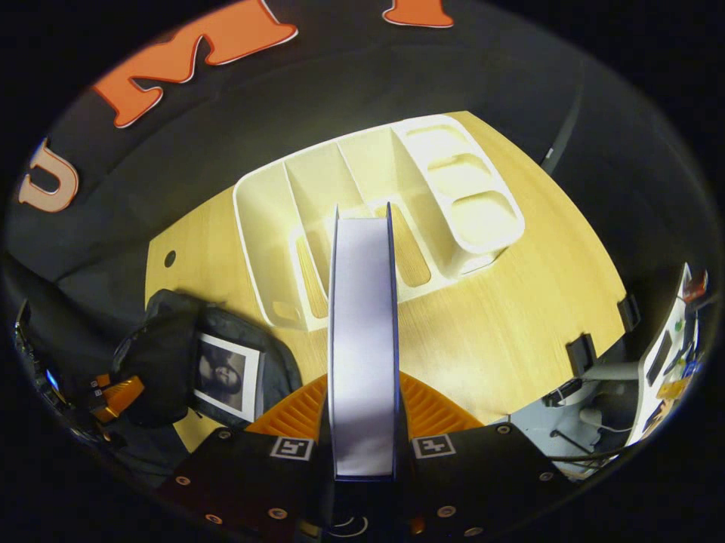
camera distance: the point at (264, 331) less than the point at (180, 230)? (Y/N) Y
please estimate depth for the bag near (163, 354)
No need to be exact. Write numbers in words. eleven inches
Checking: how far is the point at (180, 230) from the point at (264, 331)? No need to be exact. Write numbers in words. nineteen inches
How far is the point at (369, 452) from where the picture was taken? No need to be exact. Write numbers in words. three inches
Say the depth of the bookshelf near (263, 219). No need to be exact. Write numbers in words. fifteen inches
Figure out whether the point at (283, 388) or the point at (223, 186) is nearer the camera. the point at (283, 388)
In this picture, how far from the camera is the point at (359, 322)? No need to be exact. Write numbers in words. five inches
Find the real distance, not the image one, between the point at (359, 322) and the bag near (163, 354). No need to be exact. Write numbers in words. sixteen inches
